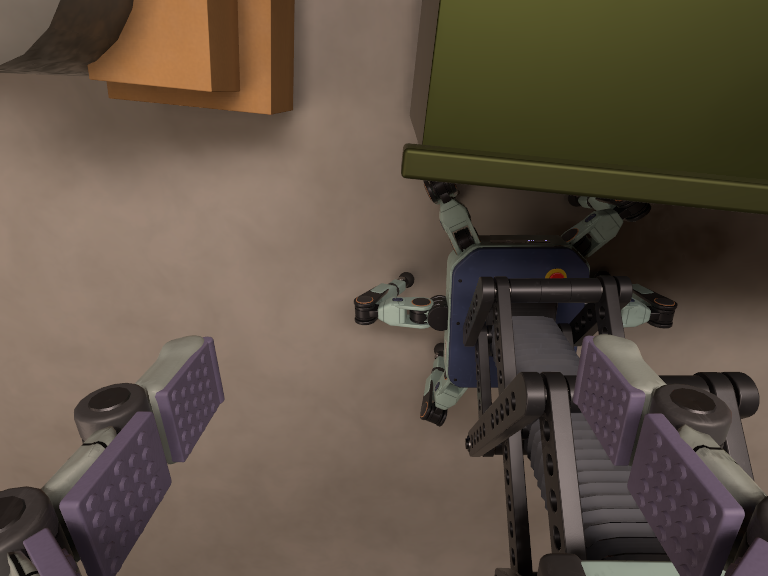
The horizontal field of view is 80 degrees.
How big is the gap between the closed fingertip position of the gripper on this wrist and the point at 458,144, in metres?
0.402

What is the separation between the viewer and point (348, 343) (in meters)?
1.458

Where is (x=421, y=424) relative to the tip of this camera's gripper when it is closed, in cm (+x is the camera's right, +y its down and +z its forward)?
(12.5, 44.4, 143.7)

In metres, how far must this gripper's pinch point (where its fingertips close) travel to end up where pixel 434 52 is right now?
0.413

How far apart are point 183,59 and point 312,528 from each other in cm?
166.6

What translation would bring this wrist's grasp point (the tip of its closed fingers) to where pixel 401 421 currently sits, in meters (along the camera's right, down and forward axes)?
(0.056, 0.433, 1.435)

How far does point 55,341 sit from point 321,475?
100.0 cm

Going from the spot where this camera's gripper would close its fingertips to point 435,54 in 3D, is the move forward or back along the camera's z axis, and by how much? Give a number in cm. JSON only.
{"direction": "forward", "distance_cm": 32.0}

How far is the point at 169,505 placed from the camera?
1.771 metres

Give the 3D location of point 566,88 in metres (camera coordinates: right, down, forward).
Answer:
(0.185, -0.202, 0.466)

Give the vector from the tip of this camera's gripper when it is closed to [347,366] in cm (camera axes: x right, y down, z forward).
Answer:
(-12.2, 23.1, 135.5)

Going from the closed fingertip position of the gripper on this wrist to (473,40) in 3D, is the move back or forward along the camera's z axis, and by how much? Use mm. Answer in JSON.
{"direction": "forward", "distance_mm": 314}

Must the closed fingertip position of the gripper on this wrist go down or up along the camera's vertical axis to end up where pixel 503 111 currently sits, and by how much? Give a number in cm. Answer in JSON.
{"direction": "up", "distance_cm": 20.6}

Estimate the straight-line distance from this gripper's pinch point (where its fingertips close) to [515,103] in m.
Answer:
0.419

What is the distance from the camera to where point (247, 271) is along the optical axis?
137.2cm

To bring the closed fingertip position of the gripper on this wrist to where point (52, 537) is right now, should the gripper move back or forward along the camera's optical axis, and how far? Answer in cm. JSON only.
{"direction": "back", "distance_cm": 6.4}

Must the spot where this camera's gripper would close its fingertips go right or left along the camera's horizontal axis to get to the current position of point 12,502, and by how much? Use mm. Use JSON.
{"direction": "left", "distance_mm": 67}

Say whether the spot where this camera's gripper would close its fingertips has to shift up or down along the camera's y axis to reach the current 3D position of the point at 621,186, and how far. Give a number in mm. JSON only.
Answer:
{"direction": "up", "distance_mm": 124}

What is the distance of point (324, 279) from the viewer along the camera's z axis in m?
1.374

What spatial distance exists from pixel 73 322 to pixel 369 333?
0.943m
